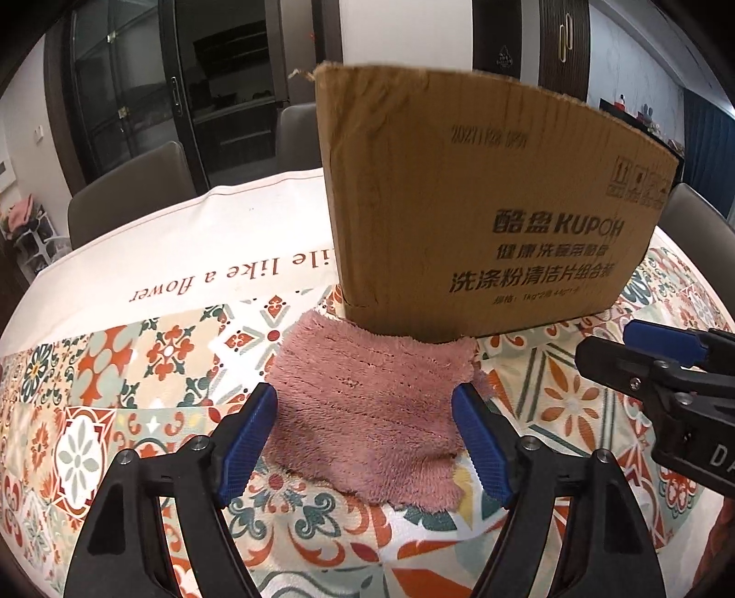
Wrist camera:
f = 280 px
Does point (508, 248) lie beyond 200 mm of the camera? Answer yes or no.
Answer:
no
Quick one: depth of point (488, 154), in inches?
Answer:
about 3.3 in
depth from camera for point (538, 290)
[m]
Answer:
about 0.144 m
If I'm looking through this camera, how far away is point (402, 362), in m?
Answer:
about 0.131 m
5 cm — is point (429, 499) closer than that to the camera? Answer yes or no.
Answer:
no
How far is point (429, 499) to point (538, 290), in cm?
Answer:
about 12.9 cm
